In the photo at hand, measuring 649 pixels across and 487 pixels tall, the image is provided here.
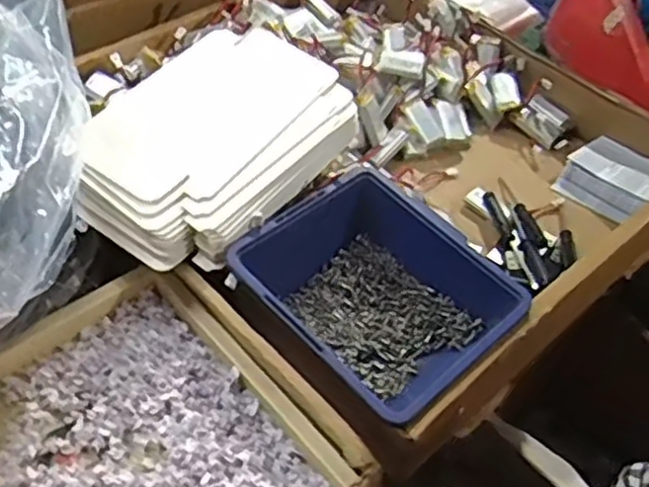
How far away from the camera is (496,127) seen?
0.582m

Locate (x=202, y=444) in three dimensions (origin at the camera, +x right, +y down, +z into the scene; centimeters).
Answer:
(-6.5, 10.6, 37.3)

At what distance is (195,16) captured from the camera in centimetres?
57.0

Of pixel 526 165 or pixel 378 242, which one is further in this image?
pixel 526 165

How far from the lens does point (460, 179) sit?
0.549m

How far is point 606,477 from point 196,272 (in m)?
0.940

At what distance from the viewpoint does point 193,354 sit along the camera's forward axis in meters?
0.405

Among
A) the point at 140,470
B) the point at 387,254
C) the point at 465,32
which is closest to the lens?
the point at 140,470

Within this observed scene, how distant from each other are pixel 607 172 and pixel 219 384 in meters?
0.335

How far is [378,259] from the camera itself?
0.460 metres

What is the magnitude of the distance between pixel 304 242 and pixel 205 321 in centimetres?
10.8

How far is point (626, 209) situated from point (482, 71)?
169mm

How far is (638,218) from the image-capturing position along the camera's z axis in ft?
1.535

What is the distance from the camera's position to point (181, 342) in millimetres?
414

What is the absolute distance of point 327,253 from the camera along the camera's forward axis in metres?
0.485

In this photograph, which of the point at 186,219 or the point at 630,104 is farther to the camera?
the point at 630,104

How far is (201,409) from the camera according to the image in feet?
1.284

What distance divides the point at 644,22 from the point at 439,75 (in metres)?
0.176

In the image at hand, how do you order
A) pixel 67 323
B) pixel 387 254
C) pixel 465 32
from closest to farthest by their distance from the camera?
1. pixel 67 323
2. pixel 387 254
3. pixel 465 32

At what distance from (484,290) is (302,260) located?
0.438 ft

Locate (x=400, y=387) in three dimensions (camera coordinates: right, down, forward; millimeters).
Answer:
(44, 83, 406)

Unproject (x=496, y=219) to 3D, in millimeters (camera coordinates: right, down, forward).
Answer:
(124, -17, 504)
